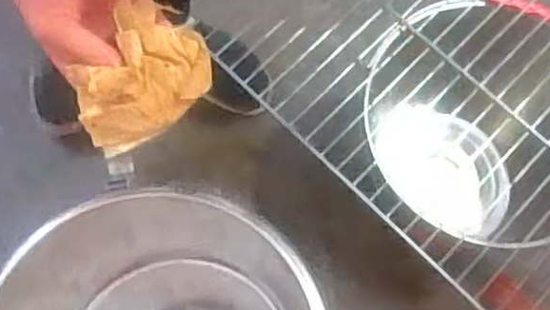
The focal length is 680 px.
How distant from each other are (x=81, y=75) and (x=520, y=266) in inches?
22.22

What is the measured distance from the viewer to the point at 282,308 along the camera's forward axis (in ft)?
2.89

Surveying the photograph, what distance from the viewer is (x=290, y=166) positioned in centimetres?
103.9

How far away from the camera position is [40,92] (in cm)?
100.5

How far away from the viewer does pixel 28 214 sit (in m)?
1.01

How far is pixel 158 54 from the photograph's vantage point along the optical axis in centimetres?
46.8

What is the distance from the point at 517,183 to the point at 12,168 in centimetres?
72.2

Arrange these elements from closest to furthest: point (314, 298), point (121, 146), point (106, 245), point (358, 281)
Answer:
point (121, 146), point (314, 298), point (106, 245), point (358, 281)

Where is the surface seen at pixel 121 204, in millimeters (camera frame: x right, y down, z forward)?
(-145, 47, 645)

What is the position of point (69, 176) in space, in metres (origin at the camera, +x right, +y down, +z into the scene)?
(-0.312, 0.032, 1.038)

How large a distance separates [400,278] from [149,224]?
0.43 m

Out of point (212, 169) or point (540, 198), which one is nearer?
point (540, 198)

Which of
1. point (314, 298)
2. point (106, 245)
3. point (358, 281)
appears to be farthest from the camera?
point (358, 281)

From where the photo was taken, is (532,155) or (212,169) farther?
(212,169)

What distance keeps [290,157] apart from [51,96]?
1.204 feet

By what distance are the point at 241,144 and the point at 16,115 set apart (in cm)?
35.4

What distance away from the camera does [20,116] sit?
1.06 metres

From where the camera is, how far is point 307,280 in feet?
2.08

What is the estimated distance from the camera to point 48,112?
3.281ft

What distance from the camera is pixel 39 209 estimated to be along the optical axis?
101.5cm

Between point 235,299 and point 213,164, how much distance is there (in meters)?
0.25

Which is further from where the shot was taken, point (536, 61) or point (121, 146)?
point (536, 61)

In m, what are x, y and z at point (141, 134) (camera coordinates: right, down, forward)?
(-0.096, -0.015, 0.486)
